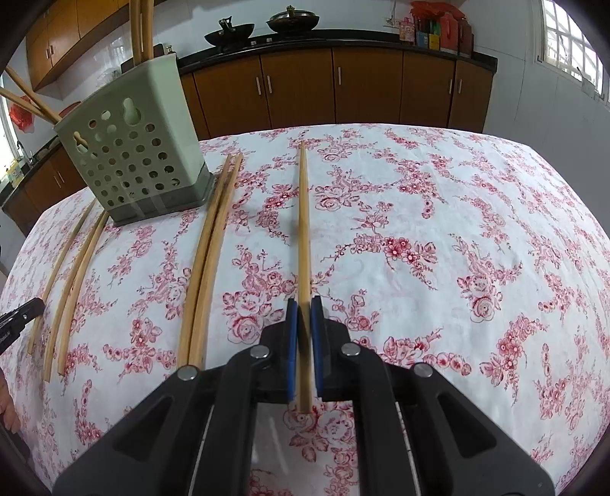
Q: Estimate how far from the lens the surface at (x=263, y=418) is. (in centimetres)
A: 9.3 centimetres
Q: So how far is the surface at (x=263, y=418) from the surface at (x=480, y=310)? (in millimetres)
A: 143 millimetres
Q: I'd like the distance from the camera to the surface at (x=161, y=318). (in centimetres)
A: 13.2 centimetres
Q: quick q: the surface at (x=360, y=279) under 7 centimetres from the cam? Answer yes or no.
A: no
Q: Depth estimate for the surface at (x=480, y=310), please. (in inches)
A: 4.5 inches
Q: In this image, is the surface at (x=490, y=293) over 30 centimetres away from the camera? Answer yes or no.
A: no
